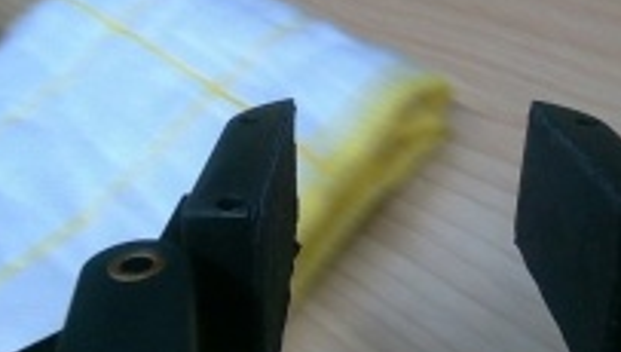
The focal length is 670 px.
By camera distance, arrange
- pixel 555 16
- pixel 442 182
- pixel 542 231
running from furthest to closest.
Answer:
pixel 555 16 > pixel 442 182 > pixel 542 231

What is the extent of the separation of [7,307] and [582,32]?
0.163 m

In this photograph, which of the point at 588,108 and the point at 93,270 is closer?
the point at 93,270

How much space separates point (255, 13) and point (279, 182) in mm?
115

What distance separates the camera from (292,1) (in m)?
0.225

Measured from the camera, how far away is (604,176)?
0.251 feet

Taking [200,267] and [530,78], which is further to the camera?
[530,78]

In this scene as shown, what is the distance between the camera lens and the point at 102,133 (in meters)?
0.179

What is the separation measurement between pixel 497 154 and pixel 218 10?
0.091 metres

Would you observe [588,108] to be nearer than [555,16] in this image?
Yes

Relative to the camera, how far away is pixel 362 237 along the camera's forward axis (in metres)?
0.164

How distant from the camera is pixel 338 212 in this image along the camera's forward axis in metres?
0.156

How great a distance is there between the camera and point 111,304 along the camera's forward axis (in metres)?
0.066

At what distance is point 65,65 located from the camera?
0.199m

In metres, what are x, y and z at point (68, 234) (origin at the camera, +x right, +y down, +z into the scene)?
(-0.056, 0.013, 0.158)

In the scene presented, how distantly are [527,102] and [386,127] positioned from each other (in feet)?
0.145

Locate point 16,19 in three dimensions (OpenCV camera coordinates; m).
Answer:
(-0.112, -0.060, 0.255)

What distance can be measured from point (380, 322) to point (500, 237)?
0.113 ft

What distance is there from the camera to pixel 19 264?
15.2 cm

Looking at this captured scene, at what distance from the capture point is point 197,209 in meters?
0.074

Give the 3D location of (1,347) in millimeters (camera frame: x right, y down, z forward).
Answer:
(-53, 29, 119)

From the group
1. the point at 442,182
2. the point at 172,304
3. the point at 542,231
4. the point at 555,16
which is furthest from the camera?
the point at 555,16
